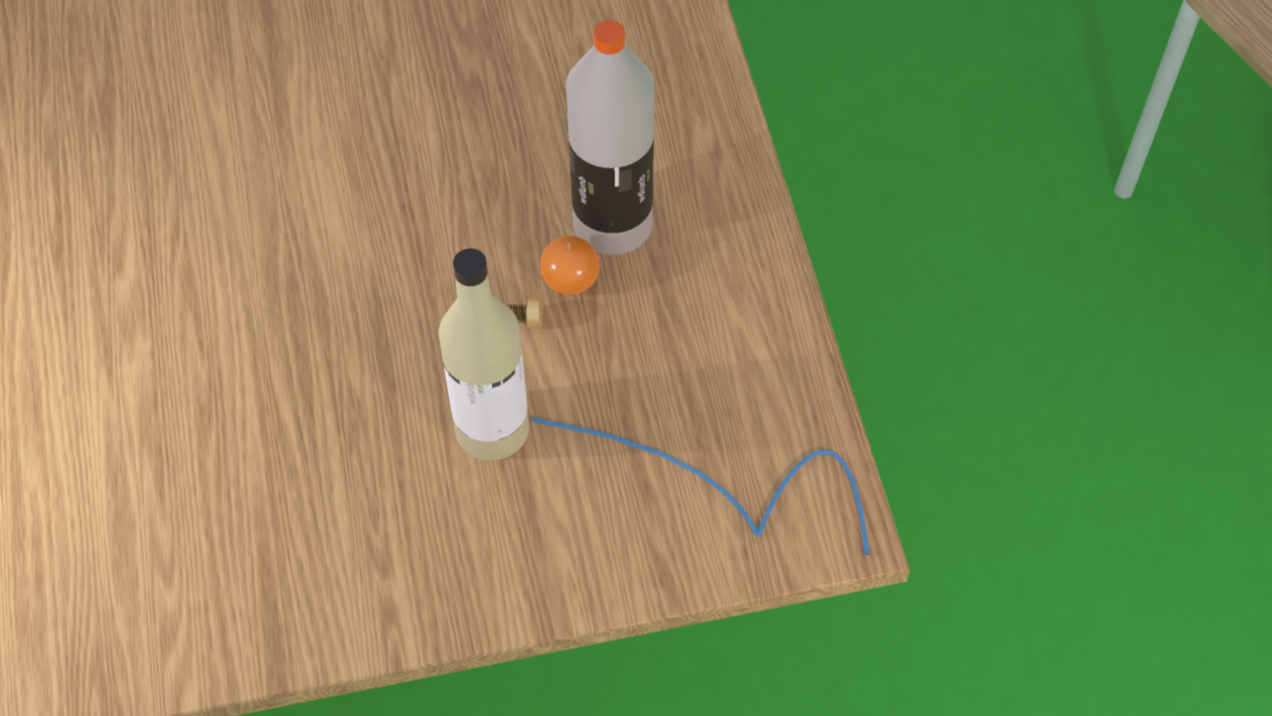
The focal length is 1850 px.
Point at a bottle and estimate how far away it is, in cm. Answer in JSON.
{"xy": [483, 365], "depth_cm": 172.8}
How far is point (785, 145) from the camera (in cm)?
290.2
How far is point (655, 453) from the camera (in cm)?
188.7
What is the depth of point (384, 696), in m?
2.426
